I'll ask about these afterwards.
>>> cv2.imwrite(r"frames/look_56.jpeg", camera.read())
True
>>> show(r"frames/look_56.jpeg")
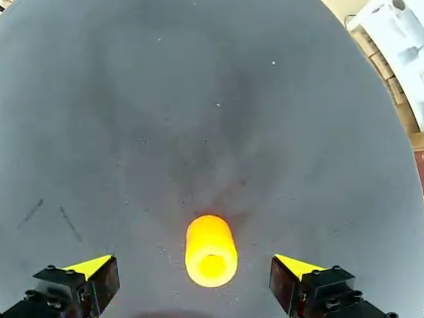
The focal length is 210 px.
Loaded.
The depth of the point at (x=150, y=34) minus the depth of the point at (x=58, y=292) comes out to 0.102 meters.
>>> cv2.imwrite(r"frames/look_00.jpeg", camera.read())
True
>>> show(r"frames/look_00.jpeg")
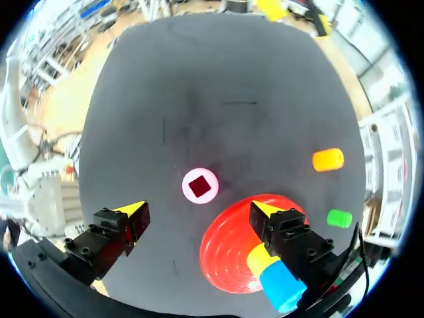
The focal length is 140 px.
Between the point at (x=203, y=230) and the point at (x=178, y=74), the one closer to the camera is the point at (x=203, y=230).
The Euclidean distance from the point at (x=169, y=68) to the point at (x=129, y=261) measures 0.349 meters.
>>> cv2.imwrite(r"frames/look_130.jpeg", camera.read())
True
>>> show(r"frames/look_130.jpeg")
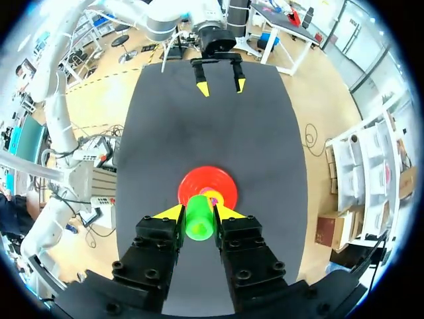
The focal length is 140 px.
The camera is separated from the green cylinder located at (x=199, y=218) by 0.097 meters.
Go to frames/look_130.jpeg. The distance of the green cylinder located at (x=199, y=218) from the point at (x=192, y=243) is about 0.352 meters.
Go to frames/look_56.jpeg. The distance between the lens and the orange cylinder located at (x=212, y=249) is 0.096 meters.
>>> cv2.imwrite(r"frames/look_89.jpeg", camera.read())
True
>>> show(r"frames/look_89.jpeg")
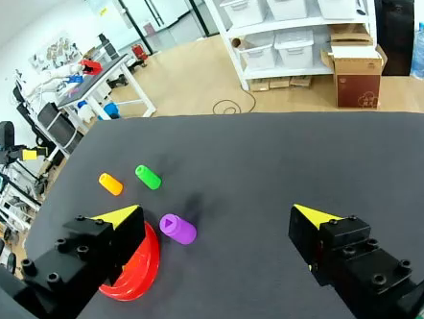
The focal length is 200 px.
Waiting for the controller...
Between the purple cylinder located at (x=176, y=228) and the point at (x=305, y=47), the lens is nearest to the purple cylinder located at (x=176, y=228).
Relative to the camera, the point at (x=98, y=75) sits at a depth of 1.637 meters.
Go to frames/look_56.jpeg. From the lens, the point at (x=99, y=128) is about 0.147 meters away.
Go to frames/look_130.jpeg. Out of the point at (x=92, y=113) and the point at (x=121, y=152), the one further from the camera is the point at (x=92, y=113).
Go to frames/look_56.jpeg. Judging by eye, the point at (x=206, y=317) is 0.142 meters from the camera.
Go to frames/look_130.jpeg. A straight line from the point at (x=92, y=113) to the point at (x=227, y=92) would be 1.854 meters long.
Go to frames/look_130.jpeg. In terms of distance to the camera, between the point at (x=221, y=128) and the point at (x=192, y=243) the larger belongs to the point at (x=221, y=128).
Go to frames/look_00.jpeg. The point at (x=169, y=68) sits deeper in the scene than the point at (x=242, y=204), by 0.048 meters.
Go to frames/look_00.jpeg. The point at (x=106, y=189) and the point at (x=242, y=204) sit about 0.208 meters from each other.
